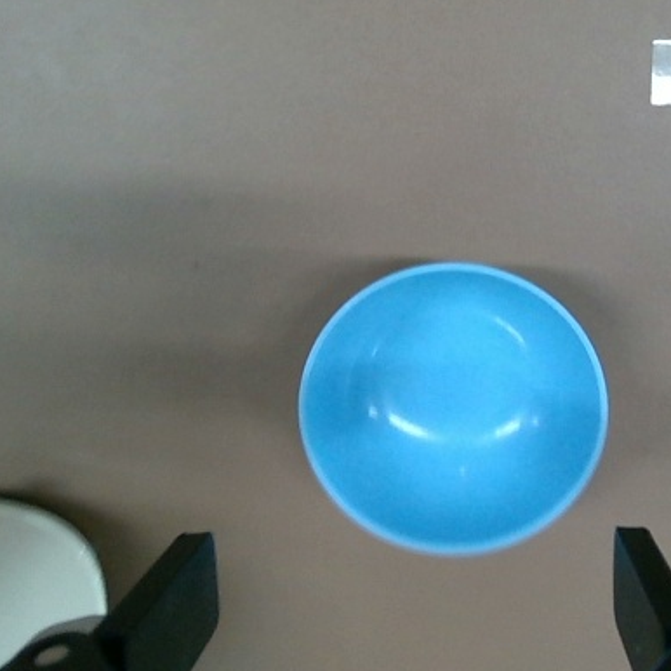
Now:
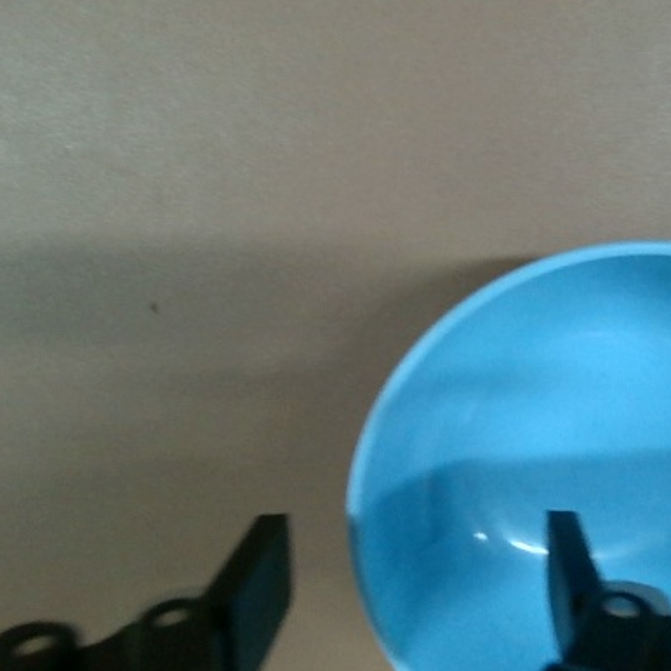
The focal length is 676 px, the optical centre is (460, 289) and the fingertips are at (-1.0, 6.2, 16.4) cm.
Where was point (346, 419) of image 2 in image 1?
[307, 335]
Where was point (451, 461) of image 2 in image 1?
[363, 366]
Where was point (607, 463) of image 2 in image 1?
[457, 378]
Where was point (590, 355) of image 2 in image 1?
[451, 317]
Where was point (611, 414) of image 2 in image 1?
[461, 352]
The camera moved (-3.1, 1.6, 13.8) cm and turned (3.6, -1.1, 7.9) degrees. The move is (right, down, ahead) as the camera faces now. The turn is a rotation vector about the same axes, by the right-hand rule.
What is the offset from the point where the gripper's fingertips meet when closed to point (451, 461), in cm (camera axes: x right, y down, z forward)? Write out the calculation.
In image 1: (363, 366)
Lens distortion: small
Corrected for the turn = (363, 366) rotated by (-3.6, 1.1, -7.9) degrees = (390, 421)
Shift in x = 390 - 451 = -61 px
Pixels from centre = 390 - 460 = -70 px
Depth = (focal length × move right - pixels from centre × move ahead) / shift = (676 × (-3.1) - (-70) × 13.8) / (-61) = (-2095.6 - (-966)) / (-61) = -1129.6 / (-61) = 18.5 cm
Right of the camera = (x - centre x) × depth / focal length = (451 - 460) × 18.5 / 676 = -0.2 cm
Down from the camera = (y - centre y) × depth / focal length = (461 - 289) × 18.5 / 676 = 4.7 cm
From the fingertips = (right, down, depth) - fingertips = (-0.2, 4.7, 18.5) - (-1.0, 6.2, 16.4) = (0.8, -1.5, 2.1) cm
Between the fingers? no
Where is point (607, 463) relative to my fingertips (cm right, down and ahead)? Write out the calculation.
In image 1: (457, 378)
Lens distortion: small
Corrected for the turn = (457, 378) rotated by (-3.6, 1.1, -7.9) degrees = (485, 420)
Shift in x = 485 - 607 = -122 px
Pixels from centre = 485 - 460 = 25 px
Depth = (focal length × move right - pixels from centre × move ahead) / shift = (676 × (-3.1) - 25 × 13.8) / (-122) = (-2095.6 - 345) / (-122) = -2440.6 / (-122) = 20.0 cm
Right of the camera = (x - centre x) × depth / focal length = (607 - 460) × 20.0 / 676 = 4.3 cm
Down from the camera = (y - centre y) × depth / focal length = (463 - 289) × 20.0 / 676 = 5.1 cm
From the fingertips = (right, down, depth) - fingertips = (4.3, 5.1, 20.0) - (-1.0, 6.2, 16.4) = (5.3, -1.1, 3.6) cm
Between the fingers? no
